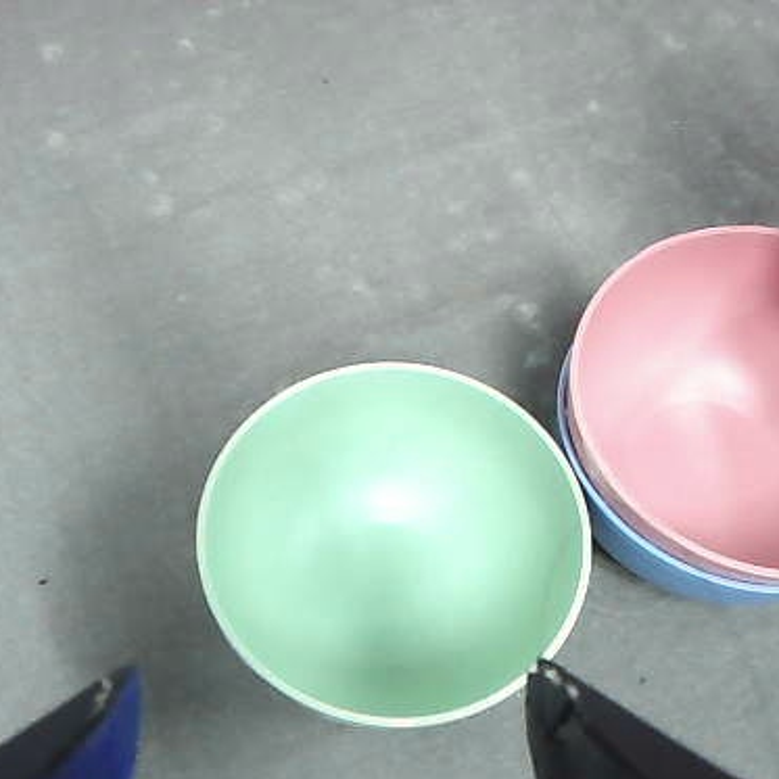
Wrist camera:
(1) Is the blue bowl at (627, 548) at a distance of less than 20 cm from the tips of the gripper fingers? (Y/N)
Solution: N
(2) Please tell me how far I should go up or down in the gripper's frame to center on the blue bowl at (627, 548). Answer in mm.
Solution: down: 78 mm
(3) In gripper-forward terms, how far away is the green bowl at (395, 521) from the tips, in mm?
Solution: 290 mm
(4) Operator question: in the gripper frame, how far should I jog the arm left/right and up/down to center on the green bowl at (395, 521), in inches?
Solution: right: 1.1 in, down: 3.5 in
